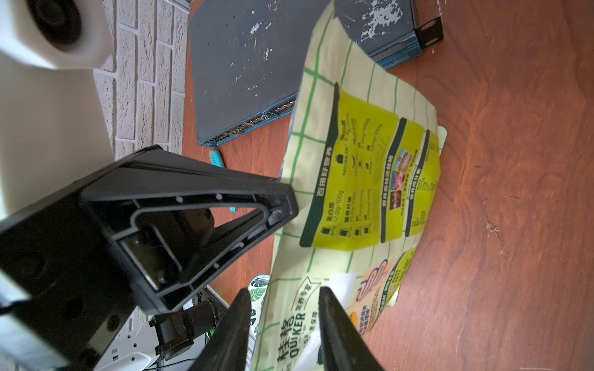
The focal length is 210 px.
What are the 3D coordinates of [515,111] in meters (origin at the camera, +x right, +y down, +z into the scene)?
(0.209, -0.060, 0.190)

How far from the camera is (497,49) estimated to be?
0.20 meters

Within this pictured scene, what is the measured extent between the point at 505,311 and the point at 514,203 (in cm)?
9.5

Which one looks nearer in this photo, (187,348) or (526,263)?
(526,263)

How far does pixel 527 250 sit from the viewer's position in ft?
0.61

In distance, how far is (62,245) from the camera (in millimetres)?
75

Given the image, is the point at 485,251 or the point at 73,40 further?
the point at 485,251

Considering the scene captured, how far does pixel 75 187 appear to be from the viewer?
0.266ft

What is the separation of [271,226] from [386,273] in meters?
0.13

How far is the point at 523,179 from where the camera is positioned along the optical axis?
0.613ft

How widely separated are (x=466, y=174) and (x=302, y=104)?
0.22 m

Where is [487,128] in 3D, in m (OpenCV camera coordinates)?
(0.195, -0.049, 0.202)

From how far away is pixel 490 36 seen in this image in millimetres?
200

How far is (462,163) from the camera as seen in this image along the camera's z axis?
0.21 metres

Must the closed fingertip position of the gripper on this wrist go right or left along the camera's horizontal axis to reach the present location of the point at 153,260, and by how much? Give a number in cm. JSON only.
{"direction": "left", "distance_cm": 6.5}

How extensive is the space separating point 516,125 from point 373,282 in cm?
18.9

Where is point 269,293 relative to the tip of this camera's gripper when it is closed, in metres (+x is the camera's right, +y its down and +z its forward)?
(-0.009, -0.001, 0.004)

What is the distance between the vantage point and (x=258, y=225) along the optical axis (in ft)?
0.32

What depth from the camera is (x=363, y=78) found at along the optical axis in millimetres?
114

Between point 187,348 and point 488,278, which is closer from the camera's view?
point 488,278

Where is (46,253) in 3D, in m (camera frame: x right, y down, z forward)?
(-0.081, 0.023, 0.071)

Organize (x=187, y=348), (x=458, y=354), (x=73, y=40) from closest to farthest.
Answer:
(x=73, y=40) < (x=458, y=354) < (x=187, y=348)

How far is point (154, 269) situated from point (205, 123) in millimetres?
419

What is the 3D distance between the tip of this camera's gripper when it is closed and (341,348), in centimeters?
3.6

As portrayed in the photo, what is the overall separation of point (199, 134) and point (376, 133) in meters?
0.45

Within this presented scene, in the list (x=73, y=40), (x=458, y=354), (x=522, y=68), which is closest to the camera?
(x=73, y=40)

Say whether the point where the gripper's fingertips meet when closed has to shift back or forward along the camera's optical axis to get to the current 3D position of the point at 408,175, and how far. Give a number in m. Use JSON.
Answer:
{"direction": "forward", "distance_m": 0.069}
